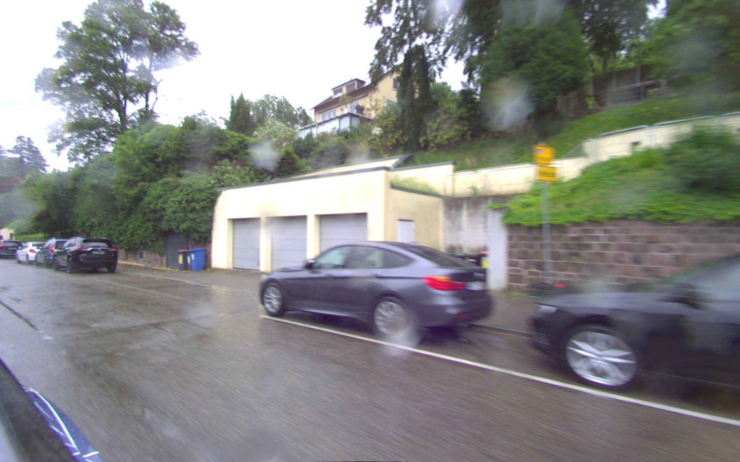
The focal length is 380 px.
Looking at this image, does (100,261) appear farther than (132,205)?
No

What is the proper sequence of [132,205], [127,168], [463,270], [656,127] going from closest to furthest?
1. [463,270]
2. [656,127]
3. [127,168]
4. [132,205]

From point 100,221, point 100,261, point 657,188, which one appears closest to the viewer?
point 657,188

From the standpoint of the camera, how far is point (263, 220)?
16304 mm

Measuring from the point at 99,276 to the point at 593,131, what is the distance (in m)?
20.6

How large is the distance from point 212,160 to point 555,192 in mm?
16807

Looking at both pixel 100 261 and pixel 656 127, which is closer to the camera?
pixel 656 127

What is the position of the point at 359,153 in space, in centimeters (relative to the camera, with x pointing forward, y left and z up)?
(2510, 34, 484)

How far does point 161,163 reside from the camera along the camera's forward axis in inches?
878

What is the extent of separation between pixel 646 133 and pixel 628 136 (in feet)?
1.57

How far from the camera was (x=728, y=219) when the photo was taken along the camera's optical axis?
23.6 ft

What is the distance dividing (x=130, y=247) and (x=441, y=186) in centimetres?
2082

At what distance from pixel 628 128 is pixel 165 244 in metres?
22.7

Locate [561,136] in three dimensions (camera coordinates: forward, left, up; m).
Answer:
(15.34, -7.88, 3.63)

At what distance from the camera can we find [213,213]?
18.7m

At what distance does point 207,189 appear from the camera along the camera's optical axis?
60.8 feet

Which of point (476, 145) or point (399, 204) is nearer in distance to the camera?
point (399, 204)

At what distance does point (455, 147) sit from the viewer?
1986 cm

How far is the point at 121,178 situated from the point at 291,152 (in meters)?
9.89

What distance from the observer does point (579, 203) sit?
9.54 meters

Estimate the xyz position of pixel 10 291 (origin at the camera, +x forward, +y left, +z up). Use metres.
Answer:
(10.68, 9.81, -1.68)

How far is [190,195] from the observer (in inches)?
727

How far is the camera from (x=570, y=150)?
14.2 m
